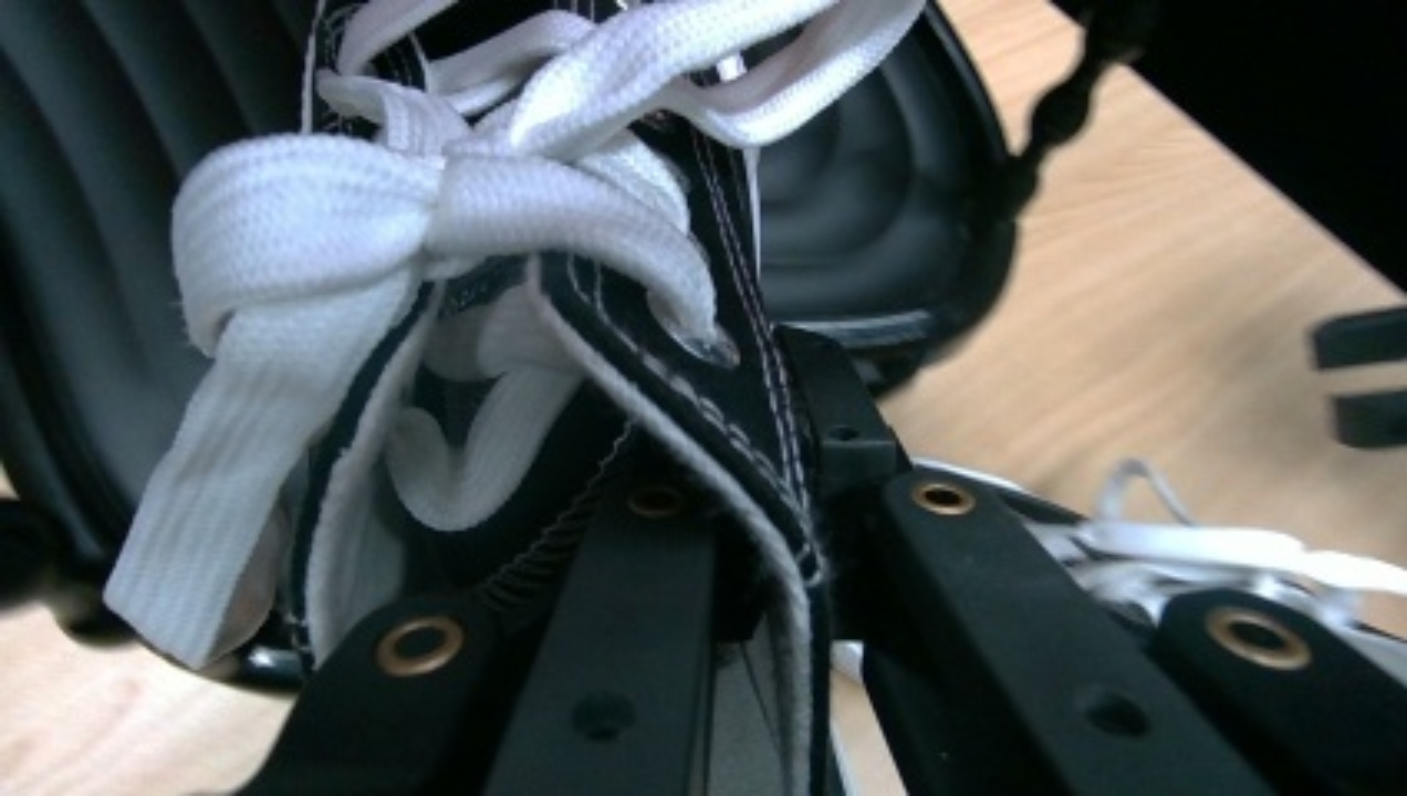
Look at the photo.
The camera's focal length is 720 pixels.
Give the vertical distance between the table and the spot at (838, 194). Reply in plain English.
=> It's 105 millimetres up.
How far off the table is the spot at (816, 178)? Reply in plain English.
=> It's 107 millimetres up.
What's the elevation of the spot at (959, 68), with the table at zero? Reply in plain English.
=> It's 130 millimetres up.
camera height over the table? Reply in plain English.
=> It's 282 millimetres up.
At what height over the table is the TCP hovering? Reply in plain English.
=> I'd estimate 188 millimetres.
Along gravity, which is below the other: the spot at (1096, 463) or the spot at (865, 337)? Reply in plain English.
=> The spot at (1096, 463) is lower.
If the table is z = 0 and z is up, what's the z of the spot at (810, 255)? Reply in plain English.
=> Its height is 98 millimetres.
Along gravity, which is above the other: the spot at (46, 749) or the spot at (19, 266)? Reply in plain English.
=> The spot at (19, 266) is higher.
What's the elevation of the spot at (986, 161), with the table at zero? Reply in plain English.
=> It's 116 millimetres up.
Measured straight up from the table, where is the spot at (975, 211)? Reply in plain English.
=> It's 105 millimetres up.
